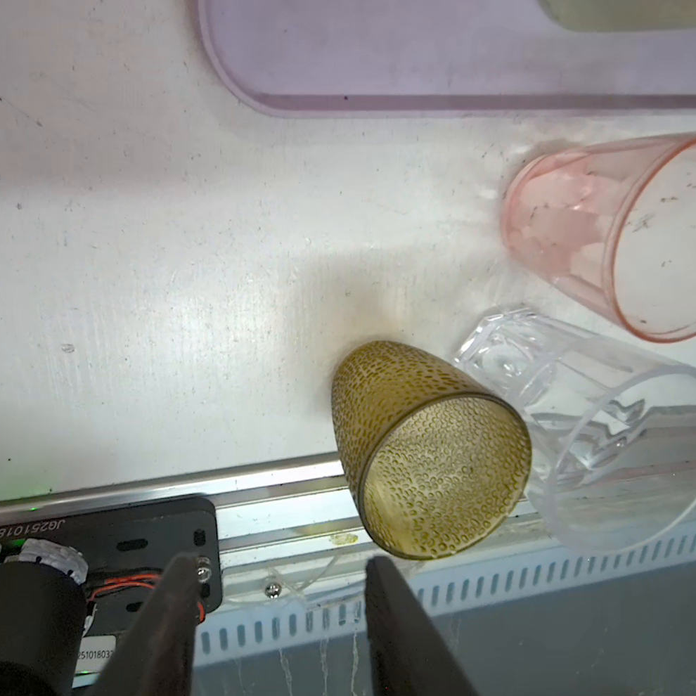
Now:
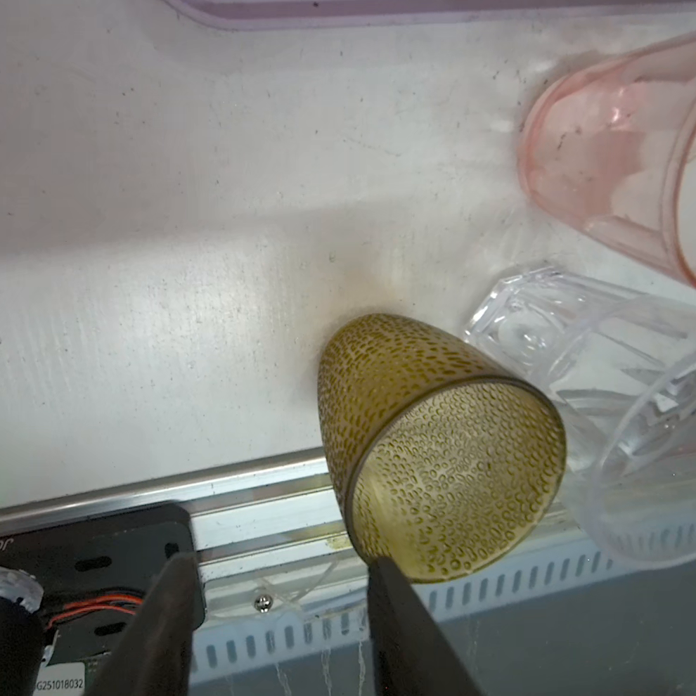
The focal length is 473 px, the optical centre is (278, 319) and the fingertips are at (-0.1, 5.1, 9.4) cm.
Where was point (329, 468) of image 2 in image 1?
[342, 464]
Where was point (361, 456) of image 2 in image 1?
[369, 456]
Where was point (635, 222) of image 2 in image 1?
[586, 280]
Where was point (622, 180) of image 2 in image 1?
[577, 248]
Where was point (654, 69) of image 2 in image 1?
[600, 167]
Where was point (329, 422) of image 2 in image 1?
[344, 426]
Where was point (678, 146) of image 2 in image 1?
[613, 228]
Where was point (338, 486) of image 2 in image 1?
[352, 476]
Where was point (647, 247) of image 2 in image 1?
[595, 300]
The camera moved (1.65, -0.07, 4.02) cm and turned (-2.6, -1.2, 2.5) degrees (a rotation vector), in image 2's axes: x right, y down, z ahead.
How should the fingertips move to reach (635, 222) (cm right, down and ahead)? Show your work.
In image 1: (586, 280)
Lens distortion: small
With the camera's turn undone = (586, 280) rotated by (2.6, 1.2, -2.5) degrees = (600, 244)
Shift in x = 600 - 635 = -35 px
Pixels from centre = 600 - 278 = 322 px
Depth = (focal length * move right - pixels from centre * move ahead) / shift = (473 * 1.65 - 322 * 4.02) / (-35) = (780.45 - 1294.44) / (-35) = -513.99 / (-35) = 14.7 cm
Right of the camera ~ 11.1 cm
Down from the camera ~ -2.8 cm
From the fingertips = (right, down, depth) - fingertips = (11.1, -2.8, 14.7) - (-0.1, 5.1, 9.4) = (11.2, -7.9, 5.3) cm
Between the fingers? no
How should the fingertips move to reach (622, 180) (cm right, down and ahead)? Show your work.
In image 1: (577, 248)
Lens distortion: small
With the camera's turn undone = (577, 248) rotated by (2.6, 1.2, -2.5) degrees = (590, 211)
Shift in x = 590 - 622 = -32 px
Pixels from centre = 590 - 278 = 312 px
Depth = (focal length * move right - pixels from centre * move ahead) / shift = (473 * 1.65 - 312 * 4.02) / (-32) = (780.45 - 1254.24) / (-32) = -473.79 / (-32) = 14.8 cm
Right of the camera ~ 10.8 cm
Down from the camera ~ -4.1 cm
From the fingertips = (right, down, depth) - fingertips = (10.8, -4.1, 14.8) - (-0.1, 5.1, 9.4) = (10.9, -9.2, 5.4) cm
Between the fingers? no
